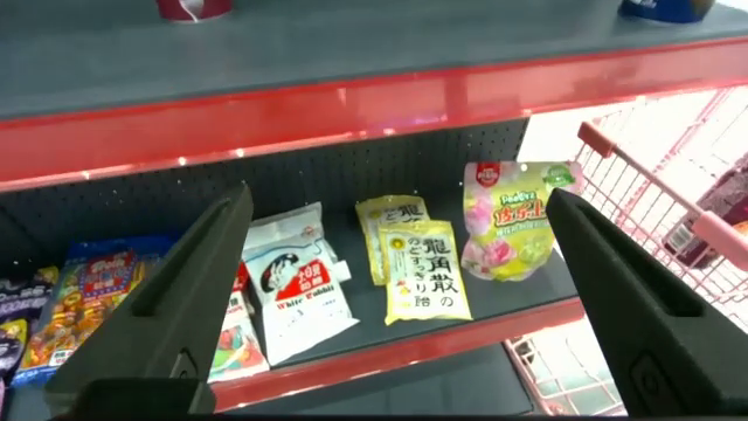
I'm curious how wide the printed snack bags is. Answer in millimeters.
Best guess: 126 millimetres.

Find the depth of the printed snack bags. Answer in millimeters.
About 620 millimetres from the camera.

